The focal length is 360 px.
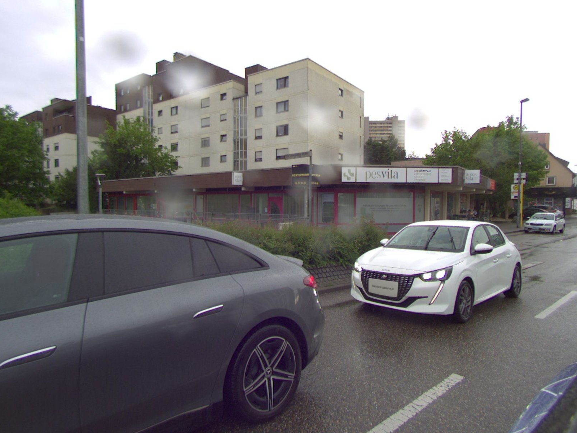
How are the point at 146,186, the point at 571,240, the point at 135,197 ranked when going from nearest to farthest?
1. the point at 571,240
2. the point at 146,186
3. the point at 135,197

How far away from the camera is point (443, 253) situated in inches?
220

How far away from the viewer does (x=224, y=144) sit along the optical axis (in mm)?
48097

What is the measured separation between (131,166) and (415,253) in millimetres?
38821

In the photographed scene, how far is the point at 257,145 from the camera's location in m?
44.8

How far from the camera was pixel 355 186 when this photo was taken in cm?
2186

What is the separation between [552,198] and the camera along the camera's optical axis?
181 feet

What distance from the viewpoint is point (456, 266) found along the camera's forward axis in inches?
205

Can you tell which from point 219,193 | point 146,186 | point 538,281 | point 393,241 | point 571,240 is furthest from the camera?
point 146,186

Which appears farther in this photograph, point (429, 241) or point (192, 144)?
point (192, 144)

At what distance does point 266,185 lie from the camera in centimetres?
2466

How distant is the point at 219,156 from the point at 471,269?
150 ft

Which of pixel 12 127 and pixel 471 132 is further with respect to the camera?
pixel 471 132

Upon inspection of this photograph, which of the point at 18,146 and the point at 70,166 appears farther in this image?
the point at 70,166

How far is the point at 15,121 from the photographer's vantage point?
115 feet

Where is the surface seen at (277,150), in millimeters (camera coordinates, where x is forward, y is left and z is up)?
(43066, 1364, 7659)

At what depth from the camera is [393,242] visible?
677 centimetres

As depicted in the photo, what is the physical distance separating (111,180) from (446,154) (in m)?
37.7

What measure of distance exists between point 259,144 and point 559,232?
3051 centimetres

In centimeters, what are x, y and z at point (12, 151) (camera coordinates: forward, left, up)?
(3350, 2714, 614)

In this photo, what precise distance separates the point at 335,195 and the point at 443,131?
31616 mm

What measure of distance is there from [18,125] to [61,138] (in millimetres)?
25645

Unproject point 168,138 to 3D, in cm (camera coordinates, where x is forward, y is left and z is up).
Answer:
(5503, 1881, 1176)
